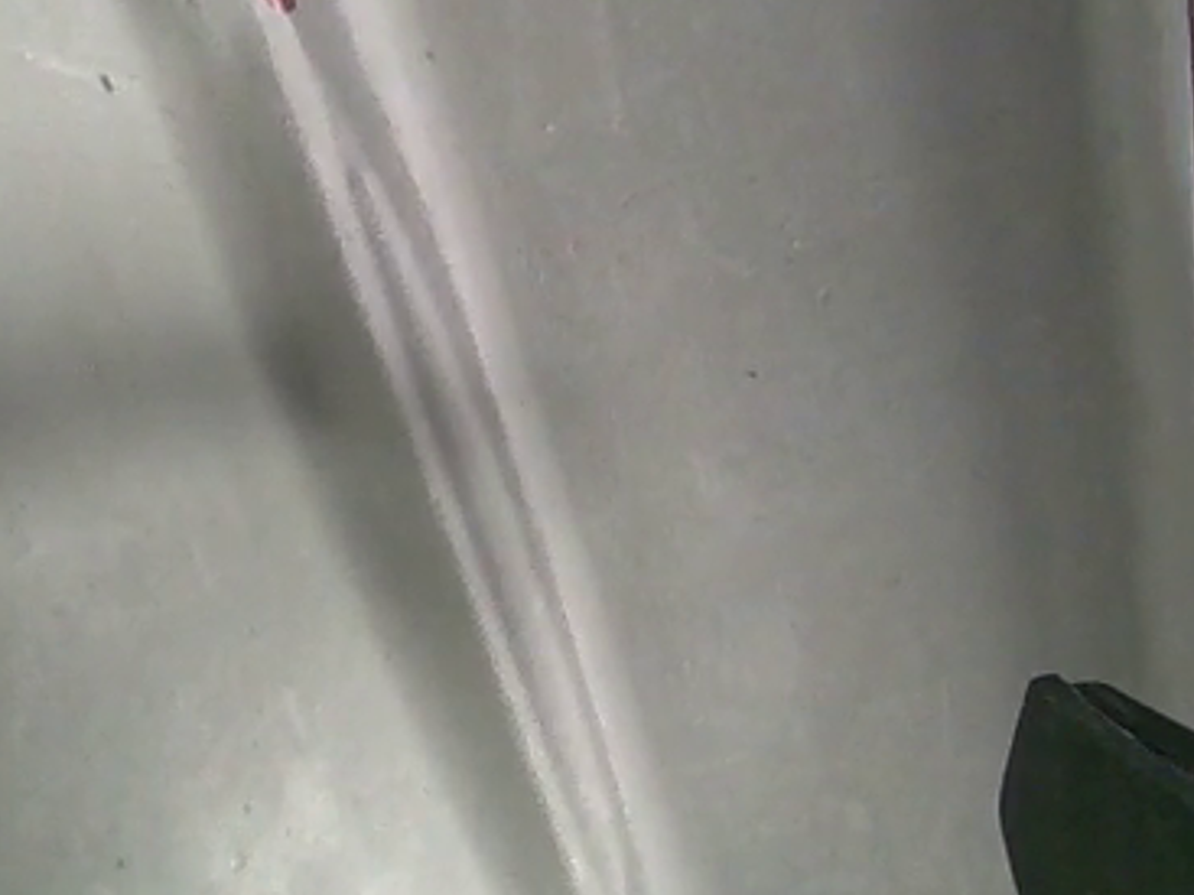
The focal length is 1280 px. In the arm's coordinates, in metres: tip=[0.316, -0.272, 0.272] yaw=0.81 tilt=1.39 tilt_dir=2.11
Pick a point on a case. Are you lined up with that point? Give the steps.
Case: at (525, 209)
Where the gripper would land, going straight down: left of the image
Error right in the image ≈ -0.010 m (as if seen from straight overhead; perspective puts the point's pixel right of the landing spot)
Error up in the image ≈ 0.044 m
Image right, in the arm's axes = (cos(yaw), sin(yaw)) = (cos(0.81), sin(0.81)) = (0.689, 0.724)
Image up, in the arm's axes = (-sin(yaw), cos(yaw)) = (-0.724, 0.689)
Move = error right × image right + error up × image up = -0.010 × (0.689, 0.724) + 0.044 × (-0.724, 0.689) = (-0.039, 0.023) m
Goal = tip + move = (0.316, -0.272) + (-0.039, 0.023) = (0.277, -0.249) m
Length of the move = √((-0.039)² + 0.023²) = 0.045 m
Lined up (within 0.02 m)? 0.045 ≥ 0.02, so no
